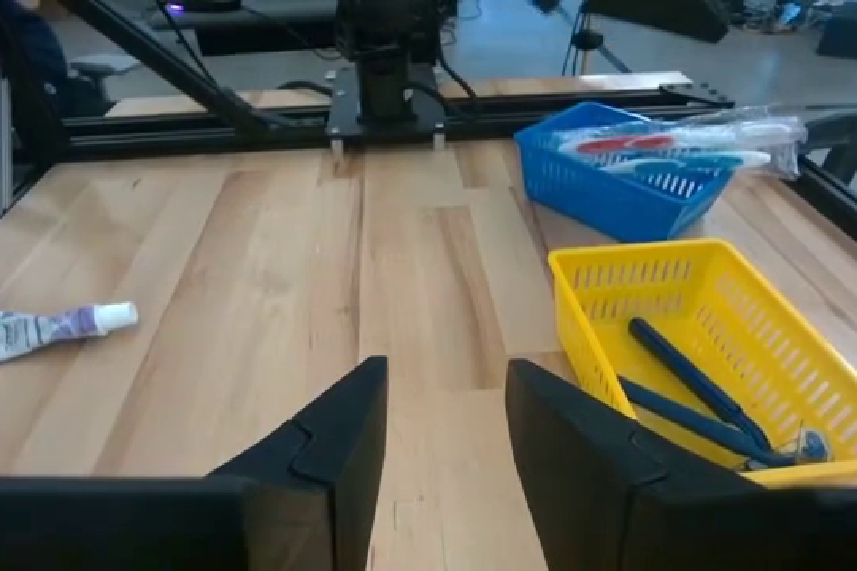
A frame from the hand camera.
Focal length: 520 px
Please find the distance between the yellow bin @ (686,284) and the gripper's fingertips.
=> about 27.2 cm
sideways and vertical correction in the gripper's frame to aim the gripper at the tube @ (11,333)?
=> left 26.4 cm / down 8.5 cm
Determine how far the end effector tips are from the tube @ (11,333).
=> about 34.1 cm
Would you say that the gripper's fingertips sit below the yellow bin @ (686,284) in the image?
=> yes
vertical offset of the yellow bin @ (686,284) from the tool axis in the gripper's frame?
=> down 5.6 cm
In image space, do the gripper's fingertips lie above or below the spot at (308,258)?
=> below
